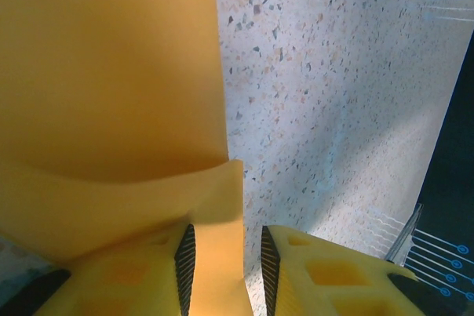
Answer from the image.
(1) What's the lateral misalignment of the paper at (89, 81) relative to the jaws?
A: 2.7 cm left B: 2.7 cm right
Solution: A
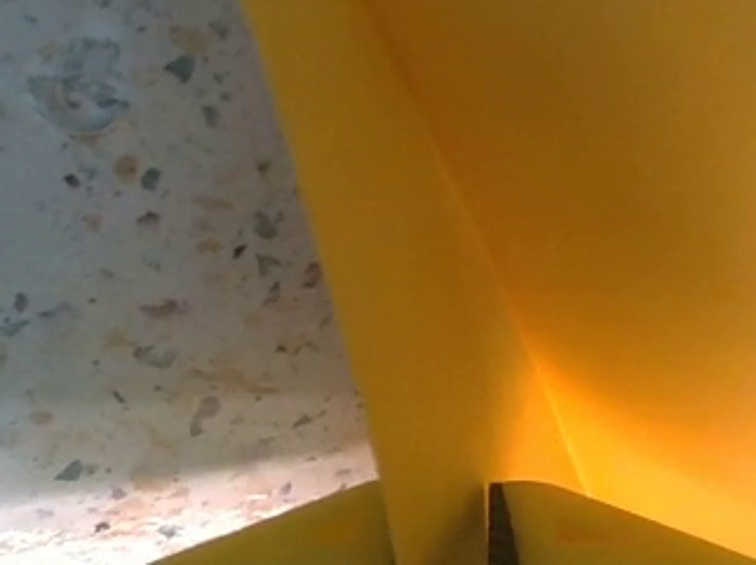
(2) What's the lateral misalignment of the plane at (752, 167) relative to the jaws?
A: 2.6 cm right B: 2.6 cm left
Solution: A
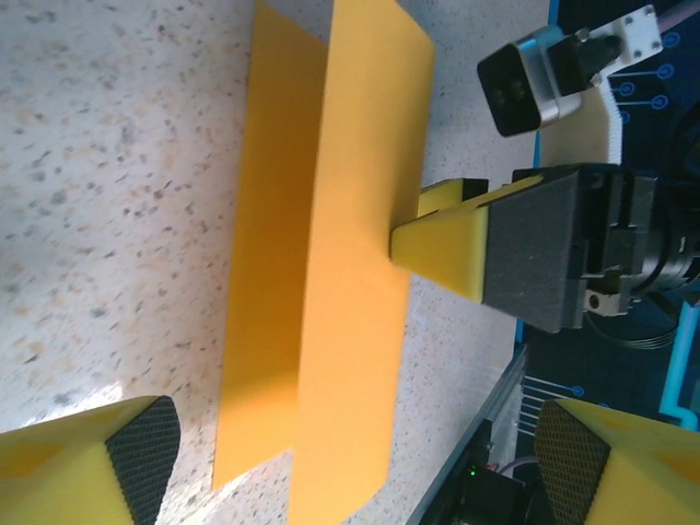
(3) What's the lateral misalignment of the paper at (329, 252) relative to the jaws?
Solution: 0.9 cm left
